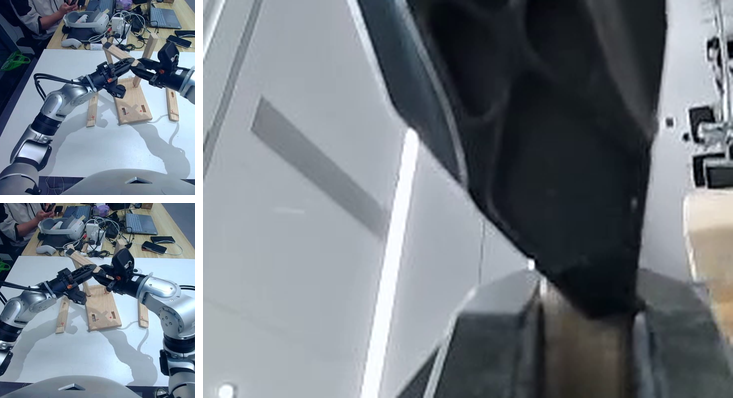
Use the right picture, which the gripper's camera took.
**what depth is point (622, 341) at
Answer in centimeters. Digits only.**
7

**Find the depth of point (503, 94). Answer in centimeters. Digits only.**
6

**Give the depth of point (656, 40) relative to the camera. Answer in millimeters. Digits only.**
61

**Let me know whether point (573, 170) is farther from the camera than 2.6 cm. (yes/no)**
Yes.

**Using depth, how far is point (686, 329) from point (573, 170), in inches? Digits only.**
1

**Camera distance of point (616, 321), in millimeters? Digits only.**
75

